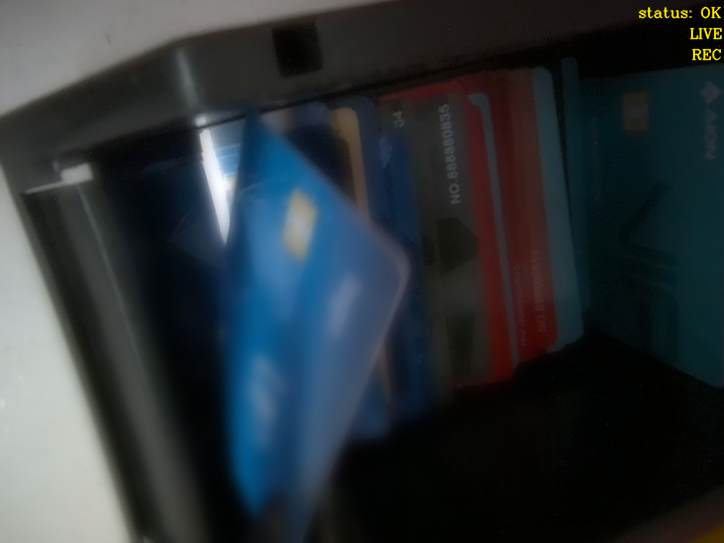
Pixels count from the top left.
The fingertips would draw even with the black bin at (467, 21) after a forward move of 2 cm.
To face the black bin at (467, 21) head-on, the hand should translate 3 cm right and 8 cm up.
